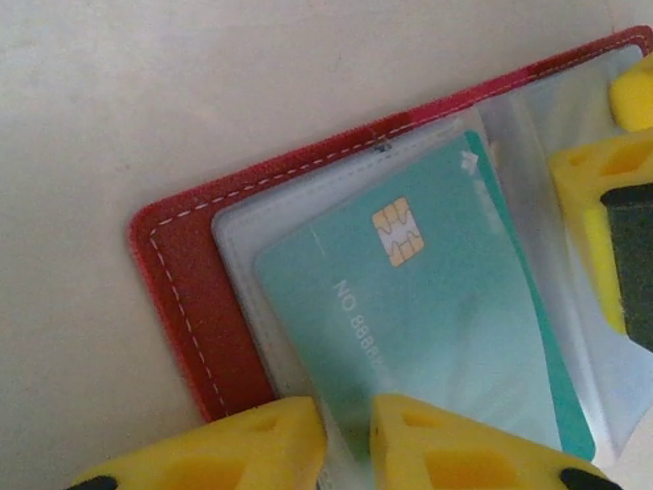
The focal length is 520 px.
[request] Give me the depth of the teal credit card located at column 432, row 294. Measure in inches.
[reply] The depth is 4.0in.
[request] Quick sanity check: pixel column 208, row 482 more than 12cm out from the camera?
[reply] No
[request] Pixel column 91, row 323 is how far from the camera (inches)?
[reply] Roughly 3.1in from the viewpoint.
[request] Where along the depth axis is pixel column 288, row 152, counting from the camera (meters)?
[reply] It's roughly 0.093m from the lens.
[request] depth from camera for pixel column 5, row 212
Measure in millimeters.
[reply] It's 71mm away.
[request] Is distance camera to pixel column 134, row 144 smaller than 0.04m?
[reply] No
